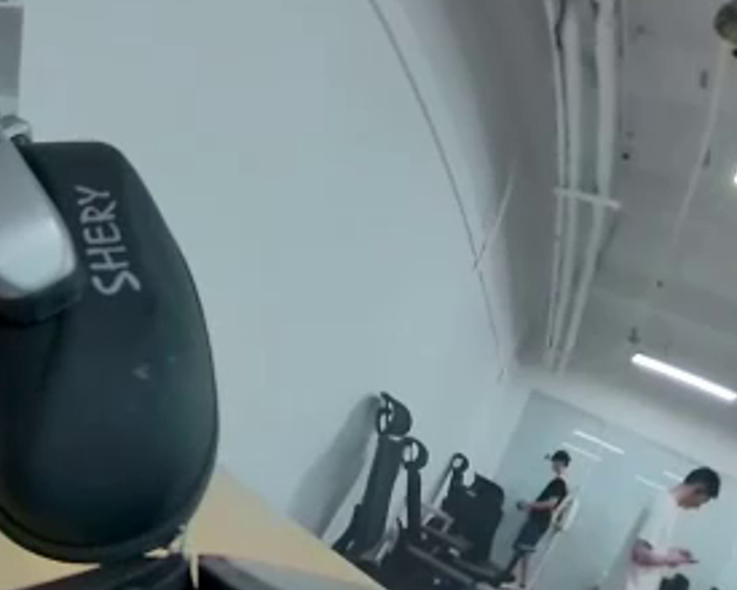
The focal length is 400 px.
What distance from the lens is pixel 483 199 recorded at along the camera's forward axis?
7.835 feet

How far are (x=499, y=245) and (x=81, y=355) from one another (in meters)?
2.968

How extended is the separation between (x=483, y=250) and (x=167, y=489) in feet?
8.529

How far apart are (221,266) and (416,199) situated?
97.1 cm

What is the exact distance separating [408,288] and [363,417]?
0.566 m

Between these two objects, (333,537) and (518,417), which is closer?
(333,537)

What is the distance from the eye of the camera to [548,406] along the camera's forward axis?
5.078 meters

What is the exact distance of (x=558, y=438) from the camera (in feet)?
15.841

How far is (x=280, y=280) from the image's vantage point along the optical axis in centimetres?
104.3

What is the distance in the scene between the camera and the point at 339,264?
126.7 cm

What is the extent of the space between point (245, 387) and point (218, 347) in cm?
17.2

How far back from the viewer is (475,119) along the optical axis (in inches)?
81.29

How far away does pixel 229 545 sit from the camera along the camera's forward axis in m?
0.560

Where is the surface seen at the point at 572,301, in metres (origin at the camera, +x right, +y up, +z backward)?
(1.804, -0.027, -3.763)

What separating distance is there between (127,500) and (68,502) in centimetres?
1.3

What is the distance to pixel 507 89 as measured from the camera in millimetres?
2445

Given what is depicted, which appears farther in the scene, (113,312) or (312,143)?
(312,143)

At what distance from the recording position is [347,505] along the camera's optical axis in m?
1.890

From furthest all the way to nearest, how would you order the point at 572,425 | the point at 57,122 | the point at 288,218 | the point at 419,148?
the point at 572,425, the point at 419,148, the point at 288,218, the point at 57,122

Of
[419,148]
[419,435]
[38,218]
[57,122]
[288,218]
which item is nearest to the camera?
[38,218]

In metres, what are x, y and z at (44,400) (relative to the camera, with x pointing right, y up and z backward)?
(-0.067, -0.022, -0.064)

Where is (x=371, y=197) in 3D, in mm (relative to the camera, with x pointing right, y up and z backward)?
(16, 309, -1344)

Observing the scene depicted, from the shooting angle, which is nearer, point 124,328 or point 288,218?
point 124,328
